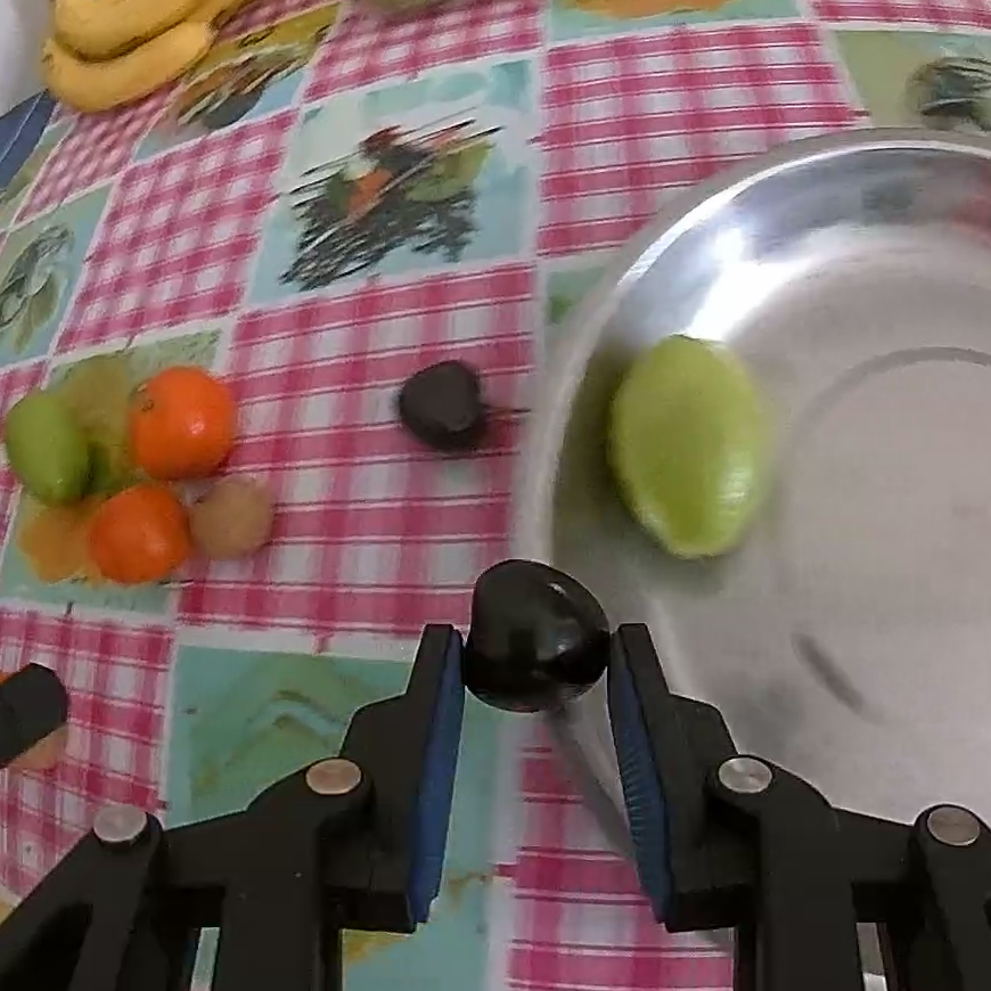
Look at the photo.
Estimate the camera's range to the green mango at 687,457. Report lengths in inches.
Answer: Roughly 6.1 in.
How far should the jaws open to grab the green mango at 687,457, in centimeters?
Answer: 3.9 cm wide.
